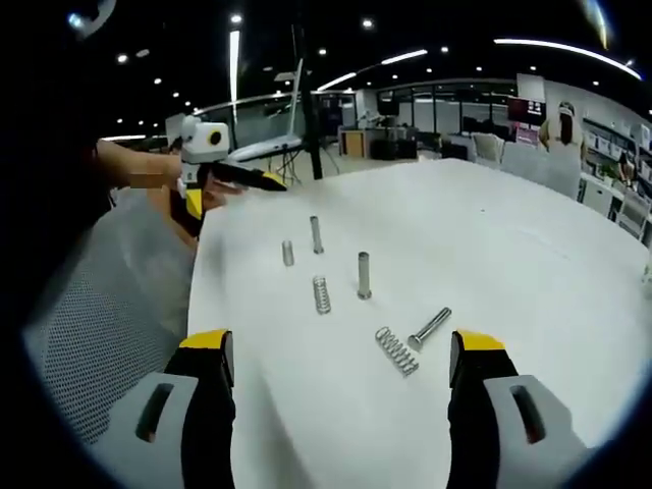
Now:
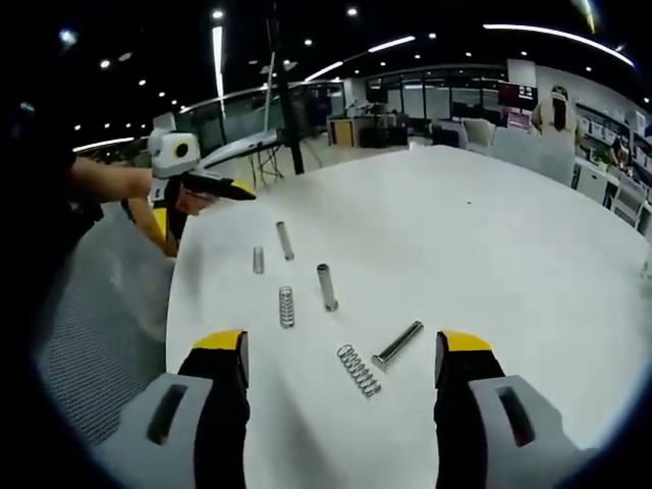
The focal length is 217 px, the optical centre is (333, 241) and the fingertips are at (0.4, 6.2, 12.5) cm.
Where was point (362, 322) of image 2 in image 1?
[395, 308]
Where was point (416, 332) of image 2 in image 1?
[446, 317]
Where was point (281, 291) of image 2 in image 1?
[315, 281]
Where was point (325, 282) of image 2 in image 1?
[363, 270]
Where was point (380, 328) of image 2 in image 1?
[413, 313]
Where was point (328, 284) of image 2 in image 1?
[366, 272]
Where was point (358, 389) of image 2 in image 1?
[396, 368]
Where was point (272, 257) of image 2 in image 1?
[301, 250]
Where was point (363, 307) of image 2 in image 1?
[395, 295]
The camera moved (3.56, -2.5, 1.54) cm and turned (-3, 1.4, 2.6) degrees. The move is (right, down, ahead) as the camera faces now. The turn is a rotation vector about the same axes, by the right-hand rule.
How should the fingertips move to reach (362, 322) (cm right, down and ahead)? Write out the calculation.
In image 1: (395, 308)
Lens distortion: too large to triangulate
Estimated depth: about 21.2 cm
Right of the camera: about 2.9 cm
Down from the camera: about 8.4 cm
From the fingertips = (right, down, depth) - fingertips = (2.9, 8.4, 21.2) - (0.4, 6.2, 12.5) = (2.5, 2.2, 8.7) cm
Would the fingertips close on that exact spot? no
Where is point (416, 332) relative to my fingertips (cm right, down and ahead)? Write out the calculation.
In image 1: (446, 317)
Lens distortion: large, but it mostly cancels out here
With the camera's turn undone = (446, 317) rotated by (3, -1.4, -2.6) degrees = (441, 299)
Parallax in y = 299 - 332 = -33 px
Pixels from centre = 299 - 241 = 58 px
Depth = (focal length * move down - pixels from centre * move ahead) / parallax = (217 * (-2.5) - 58 * 1.54) / (-33) = (-542.5 - 89.32) / (-33) = -631.82 / (-33) = 19.1 cm
Right of the camera: about 8.2 cm
Down from the camera: about 9.1 cm
From the fingertips = (right, down, depth) - fingertips = (8.2, 9.1, 19.1) - (0.4, 6.2, 12.5) = (7.8, 2.9, 6.6) cm
Would the fingertips close on that exact spot? no
